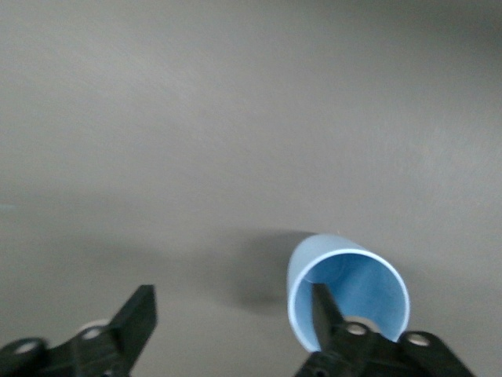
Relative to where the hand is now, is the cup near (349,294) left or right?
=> right
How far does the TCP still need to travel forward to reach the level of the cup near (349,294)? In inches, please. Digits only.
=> 4.0
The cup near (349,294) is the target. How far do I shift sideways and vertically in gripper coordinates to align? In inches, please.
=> right 3.7 and down 1.5
